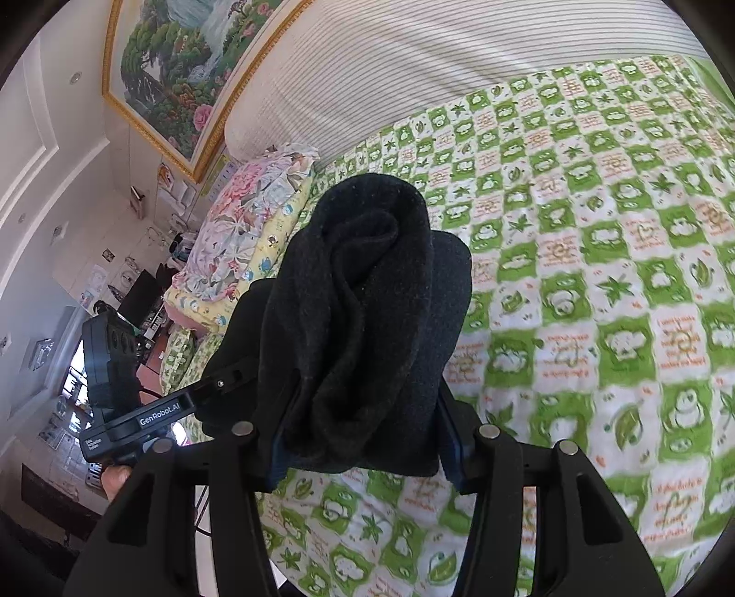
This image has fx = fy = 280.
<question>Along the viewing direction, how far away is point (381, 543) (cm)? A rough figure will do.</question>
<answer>Roughly 14 cm.</answer>
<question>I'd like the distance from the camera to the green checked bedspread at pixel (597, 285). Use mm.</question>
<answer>I'd say 144 mm.</answer>
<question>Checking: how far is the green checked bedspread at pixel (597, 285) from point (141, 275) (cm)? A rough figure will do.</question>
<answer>~309 cm</answer>
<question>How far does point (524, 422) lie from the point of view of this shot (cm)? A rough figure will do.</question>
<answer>I'd estimate 13 cm.</answer>
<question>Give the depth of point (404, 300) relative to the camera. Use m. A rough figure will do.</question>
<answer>0.09 m.</answer>
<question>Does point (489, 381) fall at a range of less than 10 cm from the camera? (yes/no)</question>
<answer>No.</answer>
